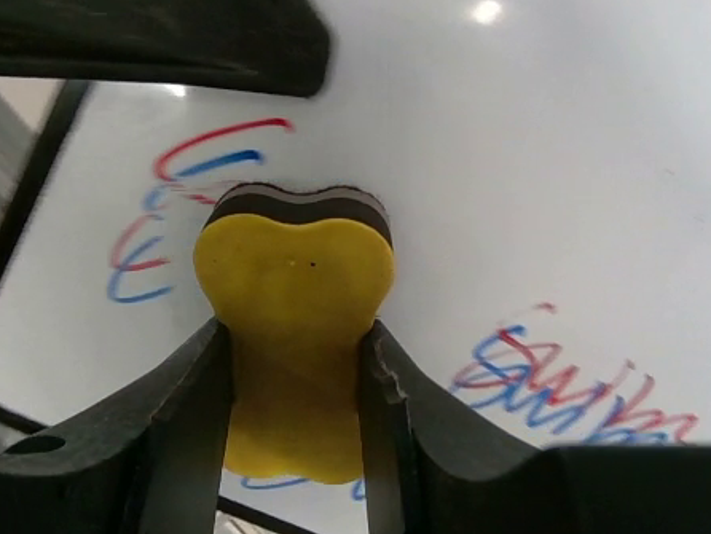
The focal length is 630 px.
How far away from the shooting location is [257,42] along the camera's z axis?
0.369 feet

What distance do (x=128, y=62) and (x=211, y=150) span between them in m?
0.028

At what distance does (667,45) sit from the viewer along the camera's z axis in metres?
0.127

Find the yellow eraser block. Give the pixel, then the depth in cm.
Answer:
[290,337], 13.2 cm

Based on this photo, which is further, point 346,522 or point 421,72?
point 346,522

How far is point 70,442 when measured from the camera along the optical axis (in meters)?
0.077

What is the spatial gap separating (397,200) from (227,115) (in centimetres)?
4.1

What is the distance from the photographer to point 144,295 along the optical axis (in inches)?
5.84

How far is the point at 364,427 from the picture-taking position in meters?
0.130

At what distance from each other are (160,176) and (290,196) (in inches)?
1.16

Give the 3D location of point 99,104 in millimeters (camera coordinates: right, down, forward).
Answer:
(-52, -33, 125)

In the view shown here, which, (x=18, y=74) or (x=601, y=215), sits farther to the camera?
(x=601, y=215)

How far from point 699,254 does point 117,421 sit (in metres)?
0.134

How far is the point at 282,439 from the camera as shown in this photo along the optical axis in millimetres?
146

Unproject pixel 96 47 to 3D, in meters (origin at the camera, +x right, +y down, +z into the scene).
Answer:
(-0.045, -0.038, 0.105)

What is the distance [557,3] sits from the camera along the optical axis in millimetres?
121

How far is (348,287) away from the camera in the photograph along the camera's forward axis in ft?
0.411

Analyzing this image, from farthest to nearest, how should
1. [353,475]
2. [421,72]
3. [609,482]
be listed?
1. [353,475]
2. [421,72]
3. [609,482]
